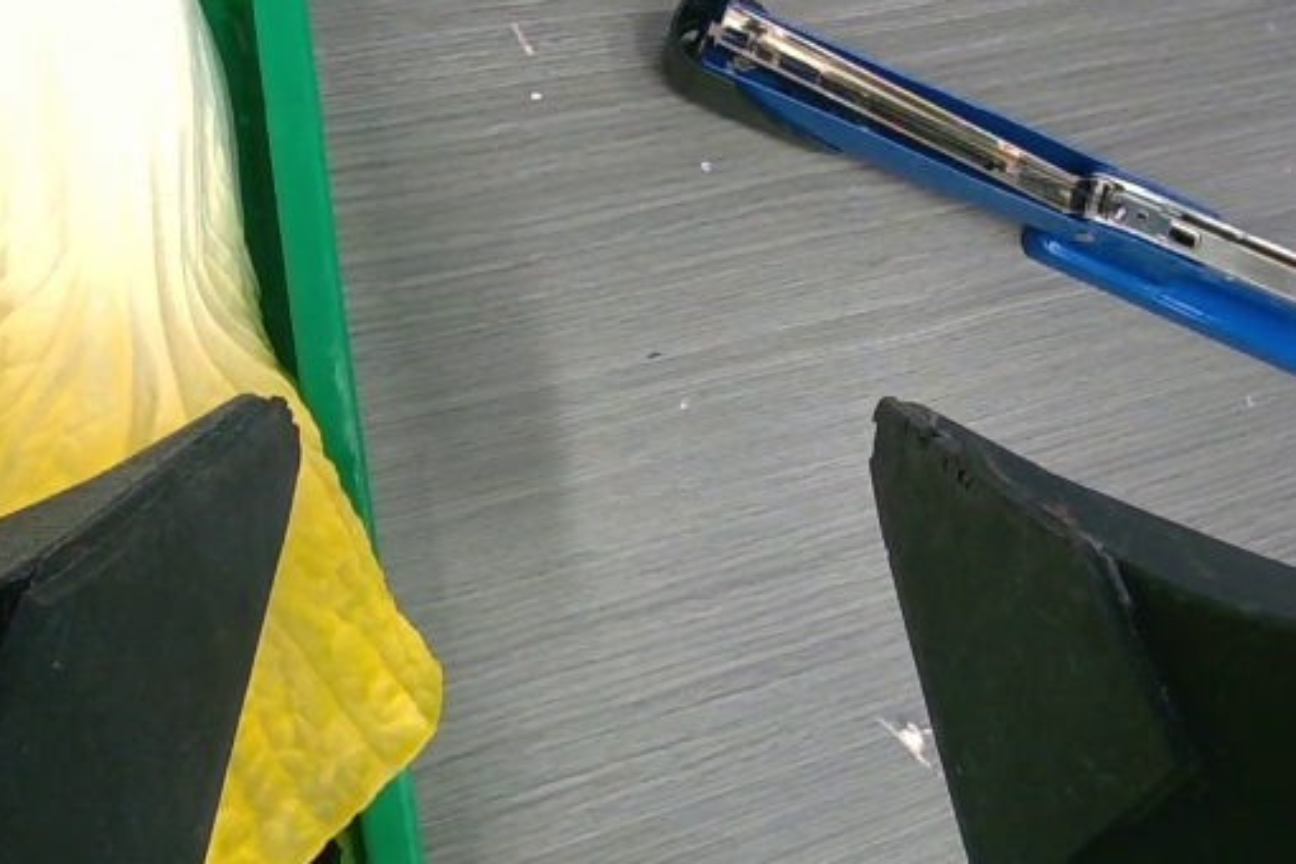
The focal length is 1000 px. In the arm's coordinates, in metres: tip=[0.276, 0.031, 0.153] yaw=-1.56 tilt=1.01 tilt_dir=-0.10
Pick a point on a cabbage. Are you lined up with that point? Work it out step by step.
Cabbage: pixel (69, 273)
Spot straight below the gripper: (492, 424)
Gap right in the image ≈ -0.090 m
Gap up in the image ≈ 0.028 m
Image right, in the arm's axes = (cos(yaw), sin(yaw)) = (cos(-1.56), sin(-1.56)) = (0.011, -1.000)
Image up, in the arm's axes = (-sin(yaw), cos(yaw)) = (1.000, 0.011)
Move = gap right · image right + gap up · image up = -0.090 · (0.011, -1.000) + 0.028 · (1.000, 0.011) = (0.027, 0.090) m
Target = tip + move = (0.276, 0.031) + (0.027, 0.090) = (0.303, 0.121) m
Length of the move = √(0.027² + 0.090²) = 0.094 m
Lined up (within 0.02 m)? 0.094 ≥ 0.02, so no
